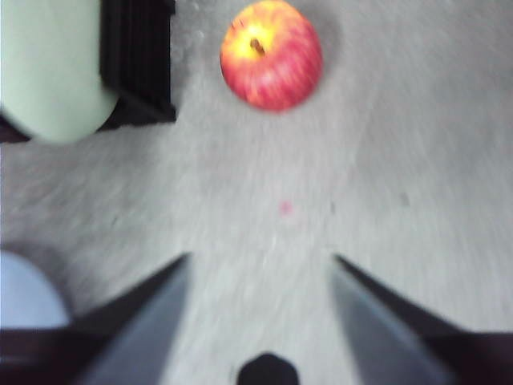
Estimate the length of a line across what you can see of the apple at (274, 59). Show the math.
True span ≈ 7.4 cm
Edges: (234, 19), (308, 94)
Span in the image = √((308 − 234)² + (94 − 19)²) = 105 px
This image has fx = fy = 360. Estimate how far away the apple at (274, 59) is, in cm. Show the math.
Depth = focal length × true span / span in the image = 360 × 7.4 / 105 = 25.4 cm
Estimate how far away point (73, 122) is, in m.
0.247
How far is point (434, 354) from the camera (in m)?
0.071
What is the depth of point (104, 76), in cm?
25.7
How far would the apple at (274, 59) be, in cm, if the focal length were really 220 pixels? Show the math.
Depth = focal length × true span / span in the image = 220 × 7.4 / 105 = 15.5 cm
